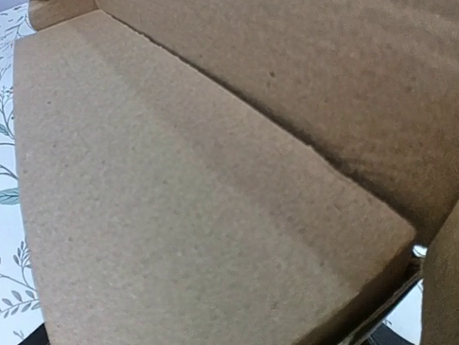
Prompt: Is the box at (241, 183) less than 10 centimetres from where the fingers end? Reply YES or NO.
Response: YES

